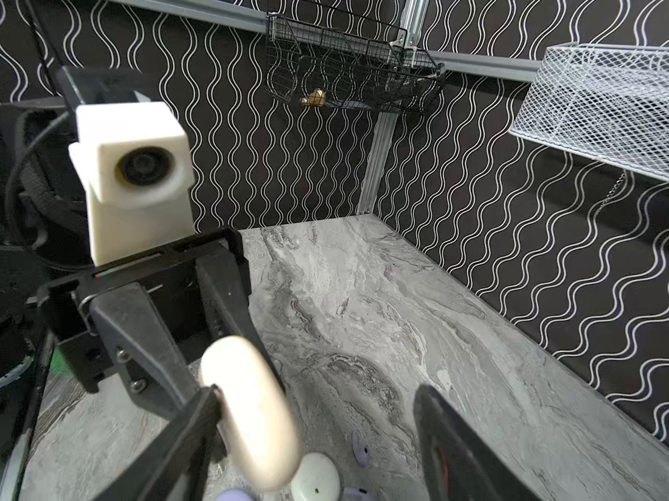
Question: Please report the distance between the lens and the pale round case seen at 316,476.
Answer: 28.3 centimeters

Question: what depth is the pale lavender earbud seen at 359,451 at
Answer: 32.7 centimeters

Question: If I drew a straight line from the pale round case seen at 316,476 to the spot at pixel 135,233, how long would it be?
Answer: 27.7 centimeters

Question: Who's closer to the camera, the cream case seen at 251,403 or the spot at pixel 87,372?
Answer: the cream case seen at 251,403

